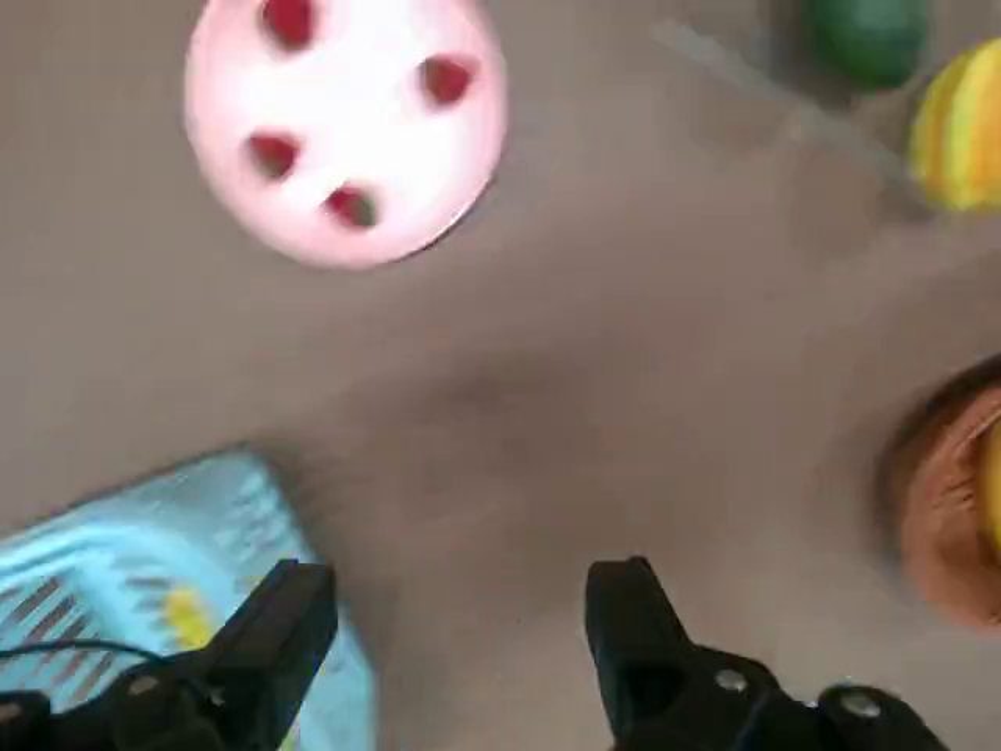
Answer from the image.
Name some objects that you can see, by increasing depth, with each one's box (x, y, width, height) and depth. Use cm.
1. light blue plastic basket: [0, 451, 377, 300], 35.0 cm
2. dark green avocado: [804, 0, 125, 89], 35.9 cm
3. yellow object: [910, 39, 91, 172], 38.3 cm
4. pink strawberry plate: [186, 0, 321, 268], 40.8 cm
5. brown woven bowl: [890, 385, 111, 242], 54.7 cm

